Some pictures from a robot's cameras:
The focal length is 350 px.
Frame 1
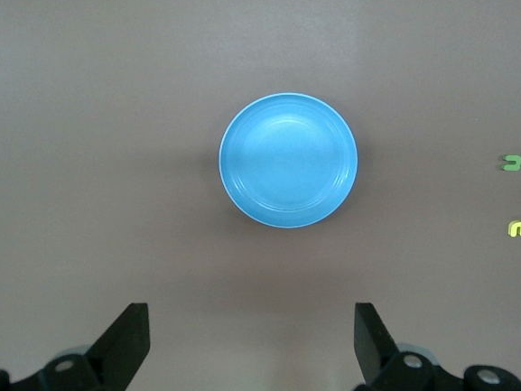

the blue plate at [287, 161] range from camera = 51.7 cm
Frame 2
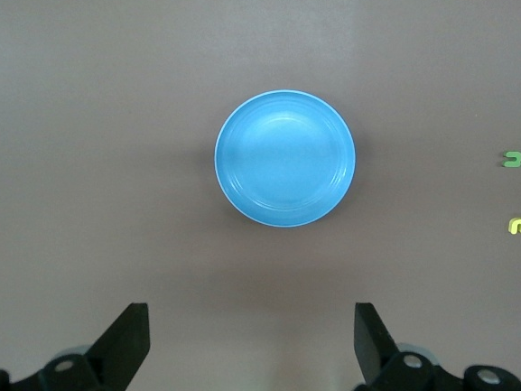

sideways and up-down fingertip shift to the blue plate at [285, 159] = Right: 2.6 cm, up: 5.9 cm
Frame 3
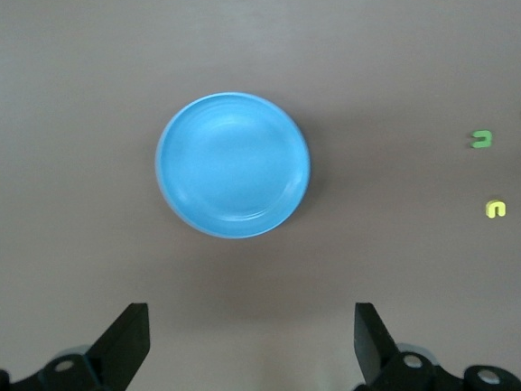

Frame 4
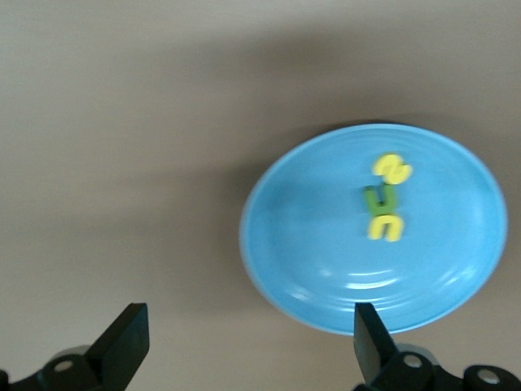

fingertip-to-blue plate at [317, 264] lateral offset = Right: 4.7 cm
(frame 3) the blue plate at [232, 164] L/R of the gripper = Left
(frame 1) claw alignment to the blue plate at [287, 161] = Right: 2.9 cm, up: 5.6 cm
